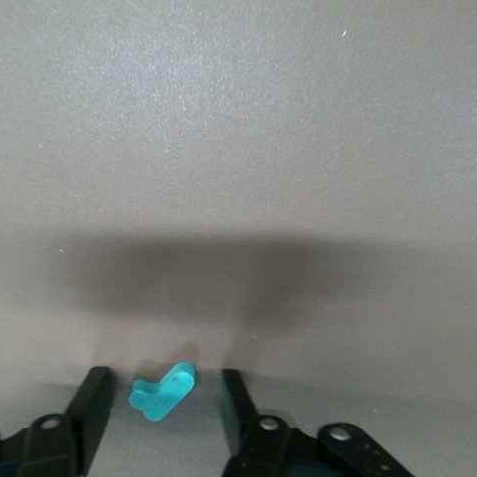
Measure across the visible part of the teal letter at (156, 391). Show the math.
Actual size ≈ 2.7 cm
Edge pixels: (138, 410), (187, 361)
Size in pixels = √((187 - 138)² + (410 - 361)²) = 69 px
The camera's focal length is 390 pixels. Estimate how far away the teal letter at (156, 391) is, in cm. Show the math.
Distance from the camera = focal length × actual size / size in pixels = 390 × 2.7 / 69 = 15.3 cm
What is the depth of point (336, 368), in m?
0.151
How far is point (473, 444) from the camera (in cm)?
15.5
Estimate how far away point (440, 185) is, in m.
0.138
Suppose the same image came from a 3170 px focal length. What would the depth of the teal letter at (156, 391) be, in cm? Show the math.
Distance from the camera = focal length × actual size / size in pixels = 3170 × 2.7 / 69 = 124.0 cm
